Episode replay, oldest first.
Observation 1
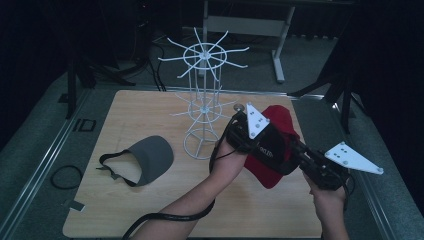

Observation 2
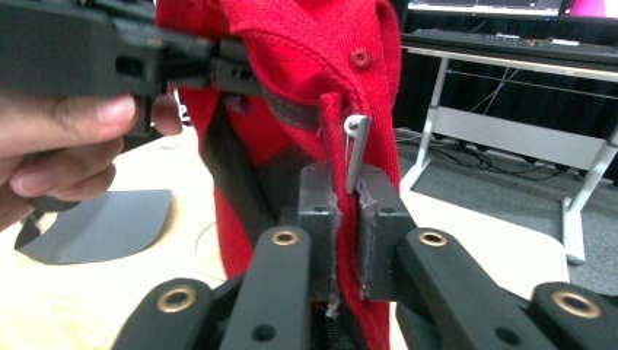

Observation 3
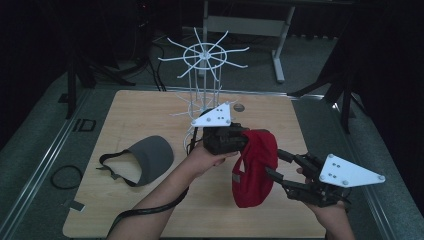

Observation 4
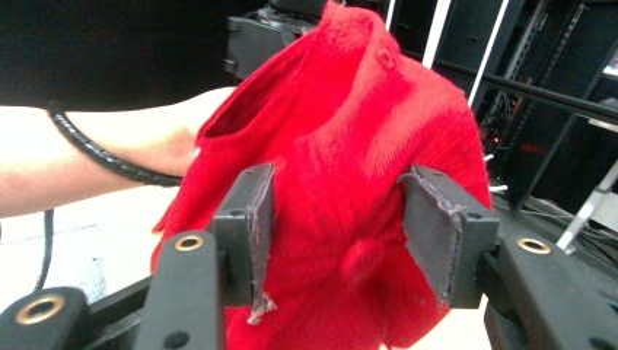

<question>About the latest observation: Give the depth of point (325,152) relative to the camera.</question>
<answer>11.8 cm</answer>
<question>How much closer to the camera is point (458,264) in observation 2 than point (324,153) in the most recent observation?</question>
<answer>5.8 cm</answer>
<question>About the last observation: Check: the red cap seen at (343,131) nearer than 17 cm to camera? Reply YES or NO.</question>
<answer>YES</answer>
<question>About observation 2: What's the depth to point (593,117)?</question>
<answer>165.0 cm</answer>
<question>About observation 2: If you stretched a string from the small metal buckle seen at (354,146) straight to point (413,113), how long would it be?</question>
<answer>228.4 cm</answer>
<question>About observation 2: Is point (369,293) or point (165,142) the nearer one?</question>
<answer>point (369,293)</answer>
